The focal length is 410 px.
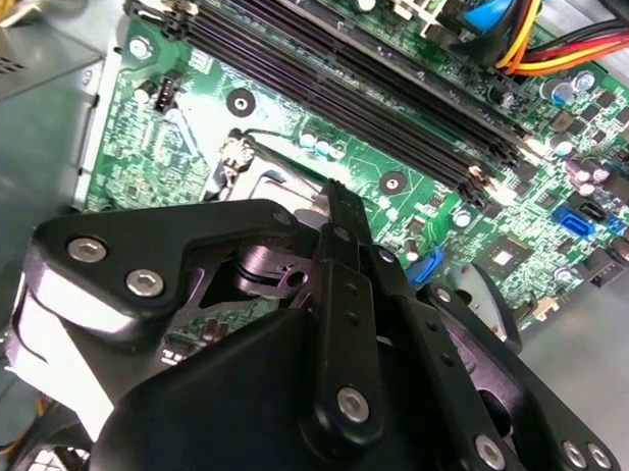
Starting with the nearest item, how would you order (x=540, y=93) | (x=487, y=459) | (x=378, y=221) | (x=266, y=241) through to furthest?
(x=487, y=459) → (x=266, y=241) → (x=540, y=93) → (x=378, y=221)

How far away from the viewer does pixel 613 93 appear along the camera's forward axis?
0.160m

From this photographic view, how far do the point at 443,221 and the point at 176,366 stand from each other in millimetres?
157

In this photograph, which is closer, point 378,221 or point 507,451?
point 507,451

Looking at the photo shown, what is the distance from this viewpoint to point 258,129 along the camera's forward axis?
0.568 ft

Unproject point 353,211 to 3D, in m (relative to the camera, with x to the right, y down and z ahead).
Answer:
(0.014, -0.009, 0.147)

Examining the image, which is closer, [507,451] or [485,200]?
[507,451]

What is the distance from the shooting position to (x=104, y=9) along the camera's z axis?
0.514ft

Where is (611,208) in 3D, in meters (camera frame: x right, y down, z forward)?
(0.133, -0.012, 0.181)

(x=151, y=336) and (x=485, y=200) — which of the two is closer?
(x=151, y=336)

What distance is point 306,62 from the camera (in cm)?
15.4

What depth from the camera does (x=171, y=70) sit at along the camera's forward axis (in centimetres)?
15.6

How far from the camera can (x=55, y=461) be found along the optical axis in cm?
16.8

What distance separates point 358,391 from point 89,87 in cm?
16.5

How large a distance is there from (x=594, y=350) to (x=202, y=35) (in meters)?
0.239

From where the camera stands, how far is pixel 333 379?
0.067 metres

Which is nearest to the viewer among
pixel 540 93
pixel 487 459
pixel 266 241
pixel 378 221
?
pixel 487 459

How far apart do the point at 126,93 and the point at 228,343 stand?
0.446 ft

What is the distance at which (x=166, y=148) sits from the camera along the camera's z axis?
0.589ft

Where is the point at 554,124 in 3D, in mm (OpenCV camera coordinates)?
(98, -45, 164)

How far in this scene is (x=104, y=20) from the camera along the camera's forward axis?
0.522 ft

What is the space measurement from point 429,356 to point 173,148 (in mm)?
144

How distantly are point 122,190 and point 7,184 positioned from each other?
0.187 ft
